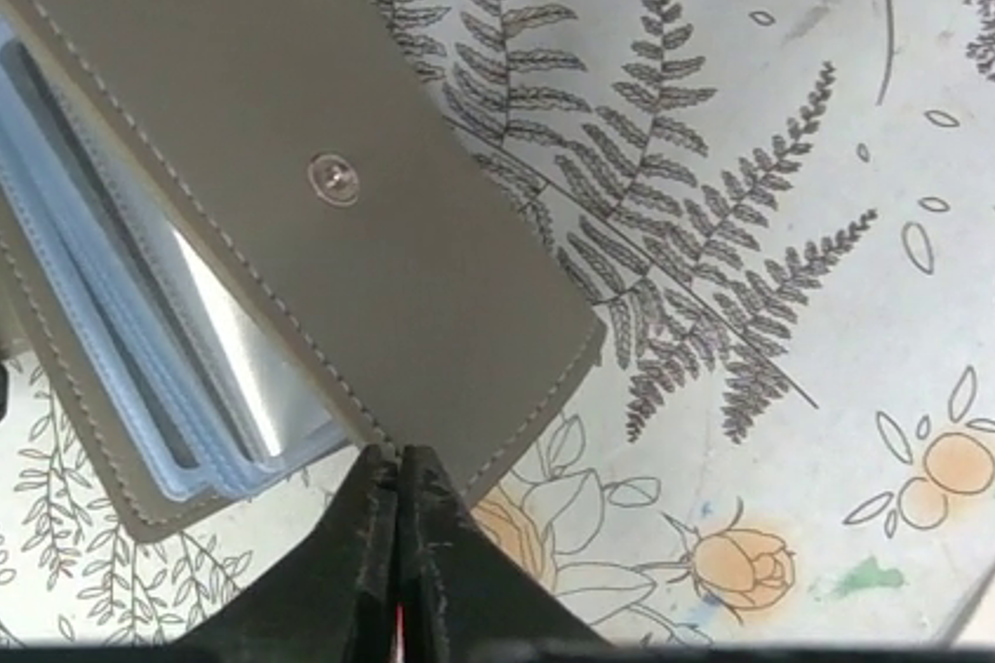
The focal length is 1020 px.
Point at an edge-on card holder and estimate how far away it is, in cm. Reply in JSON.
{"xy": [266, 273], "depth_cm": 15.1}
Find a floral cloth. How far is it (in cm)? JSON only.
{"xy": [876, 41], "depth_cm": 18.5}
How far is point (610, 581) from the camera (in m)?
0.20
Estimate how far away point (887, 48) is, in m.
0.18
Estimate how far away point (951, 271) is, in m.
0.19
